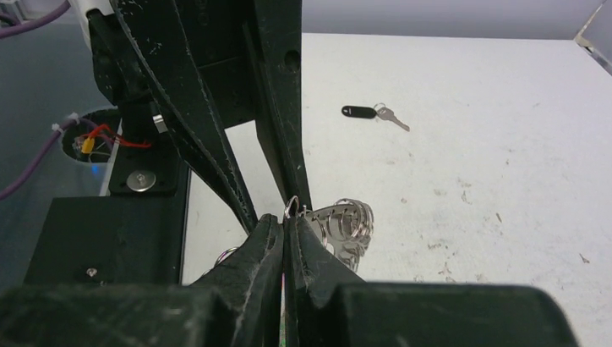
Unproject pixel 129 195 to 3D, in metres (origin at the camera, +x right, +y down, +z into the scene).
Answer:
(-0.187, 0.024, 0.380)

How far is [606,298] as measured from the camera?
372 mm

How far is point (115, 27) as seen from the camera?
0.33 metres

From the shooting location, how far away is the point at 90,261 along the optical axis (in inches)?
12.93

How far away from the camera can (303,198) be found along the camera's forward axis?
172mm

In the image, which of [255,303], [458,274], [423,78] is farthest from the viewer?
[423,78]

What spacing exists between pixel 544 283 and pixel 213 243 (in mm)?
336

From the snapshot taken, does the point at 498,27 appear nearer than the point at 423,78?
No

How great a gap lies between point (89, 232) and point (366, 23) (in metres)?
0.58

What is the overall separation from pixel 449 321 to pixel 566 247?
18.41 inches

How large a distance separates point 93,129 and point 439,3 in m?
0.61

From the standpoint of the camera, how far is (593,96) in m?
0.61

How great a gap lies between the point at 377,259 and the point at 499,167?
224 mm

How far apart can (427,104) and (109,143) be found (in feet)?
1.42

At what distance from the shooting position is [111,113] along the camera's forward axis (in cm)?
45.7

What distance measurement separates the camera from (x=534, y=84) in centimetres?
61.4

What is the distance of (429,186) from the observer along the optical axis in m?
0.44

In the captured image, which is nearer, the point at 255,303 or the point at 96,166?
the point at 255,303

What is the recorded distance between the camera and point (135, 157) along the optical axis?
16.10 inches

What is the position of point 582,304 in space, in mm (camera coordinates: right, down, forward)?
(271, 128, 364)

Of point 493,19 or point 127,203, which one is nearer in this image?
point 127,203

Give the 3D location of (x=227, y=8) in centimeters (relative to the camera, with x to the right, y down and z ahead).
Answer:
(-3.3, -6.9, 15.4)

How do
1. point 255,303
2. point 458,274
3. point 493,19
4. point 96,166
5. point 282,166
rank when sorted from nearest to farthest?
point 255,303 < point 282,166 < point 458,274 < point 96,166 < point 493,19
